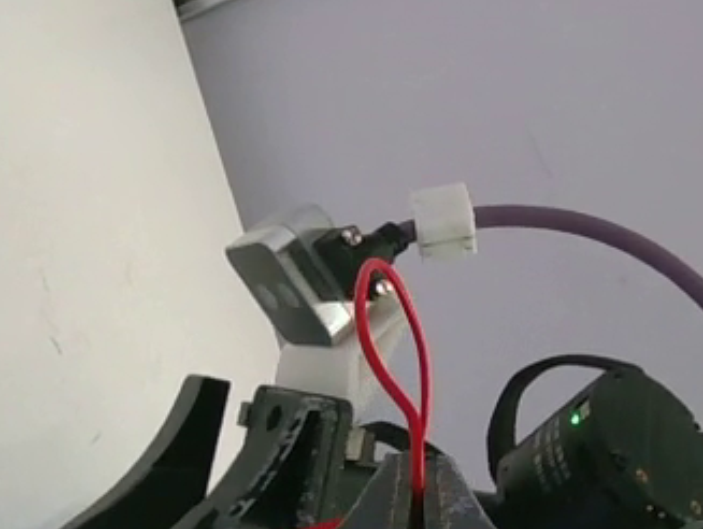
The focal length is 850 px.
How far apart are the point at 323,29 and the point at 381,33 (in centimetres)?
5.8

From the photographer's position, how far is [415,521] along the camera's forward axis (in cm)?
10.9

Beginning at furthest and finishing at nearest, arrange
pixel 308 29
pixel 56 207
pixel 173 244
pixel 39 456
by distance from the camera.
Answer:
pixel 308 29 > pixel 173 244 > pixel 56 207 > pixel 39 456

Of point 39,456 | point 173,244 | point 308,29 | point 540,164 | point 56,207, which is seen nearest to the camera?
point 39,456

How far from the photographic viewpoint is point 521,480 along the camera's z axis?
10.26 inches

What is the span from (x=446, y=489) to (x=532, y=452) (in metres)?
0.156

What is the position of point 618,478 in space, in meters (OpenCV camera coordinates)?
(0.077, 0.061, 0.233)

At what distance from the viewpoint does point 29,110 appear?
1.996 feet

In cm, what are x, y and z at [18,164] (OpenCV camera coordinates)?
(-21.7, -6.4, 58.5)

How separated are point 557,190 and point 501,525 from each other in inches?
21.92

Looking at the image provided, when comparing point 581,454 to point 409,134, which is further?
point 409,134

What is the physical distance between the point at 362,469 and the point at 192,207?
1.827 feet

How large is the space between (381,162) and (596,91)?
0.212m

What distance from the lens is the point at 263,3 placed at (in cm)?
85.7

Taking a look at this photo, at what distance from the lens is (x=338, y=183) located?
857 mm

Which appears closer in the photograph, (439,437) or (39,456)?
(39,456)

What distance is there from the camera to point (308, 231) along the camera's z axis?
26.5 centimetres

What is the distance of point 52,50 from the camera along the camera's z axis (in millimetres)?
647

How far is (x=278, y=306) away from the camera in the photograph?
276 millimetres

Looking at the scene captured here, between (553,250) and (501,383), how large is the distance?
0.466 feet

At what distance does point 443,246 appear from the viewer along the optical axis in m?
0.276

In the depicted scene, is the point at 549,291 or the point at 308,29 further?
the point at 308,29

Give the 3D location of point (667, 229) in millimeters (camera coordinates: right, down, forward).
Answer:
(284, -32, 746)
